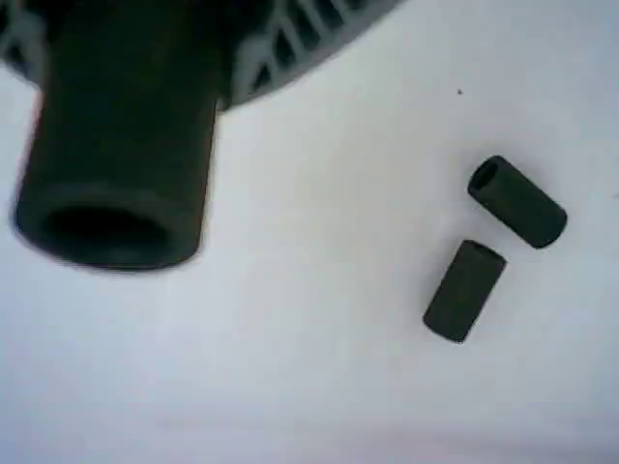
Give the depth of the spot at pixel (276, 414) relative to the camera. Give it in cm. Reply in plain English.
Somewhere near 30.1 cm.

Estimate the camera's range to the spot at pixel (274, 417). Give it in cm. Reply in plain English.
Around 30.0 cm.

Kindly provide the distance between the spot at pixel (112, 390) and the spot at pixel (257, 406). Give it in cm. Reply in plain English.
I'd say 10.6 cm.

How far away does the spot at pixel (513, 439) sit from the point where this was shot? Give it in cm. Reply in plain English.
I'd estimate 28.7 cm.

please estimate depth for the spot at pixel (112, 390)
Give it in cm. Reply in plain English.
31.3 cm.

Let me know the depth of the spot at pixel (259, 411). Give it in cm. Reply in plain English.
Close to 30.2 cm.

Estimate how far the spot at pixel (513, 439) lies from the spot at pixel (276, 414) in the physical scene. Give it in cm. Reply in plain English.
15.8 cm or so.

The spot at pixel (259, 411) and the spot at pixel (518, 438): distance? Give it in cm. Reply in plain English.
Just about 17.3 cm.

